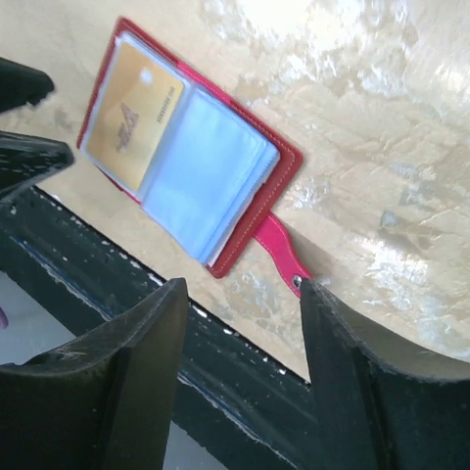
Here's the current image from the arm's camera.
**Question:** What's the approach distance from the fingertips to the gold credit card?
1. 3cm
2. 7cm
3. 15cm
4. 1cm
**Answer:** 3

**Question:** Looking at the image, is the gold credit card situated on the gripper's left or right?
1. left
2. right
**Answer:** 1

